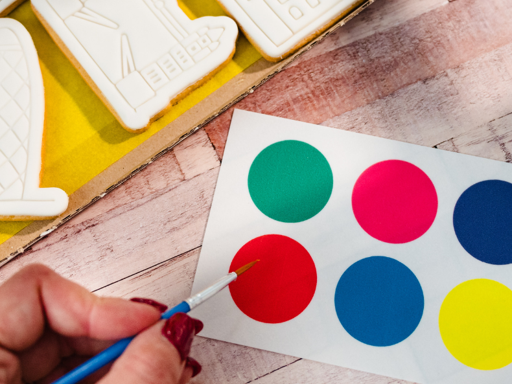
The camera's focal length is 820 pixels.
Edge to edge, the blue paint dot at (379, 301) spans 3.7 cm.
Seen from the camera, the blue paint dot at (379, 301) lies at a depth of 32.9 cm.
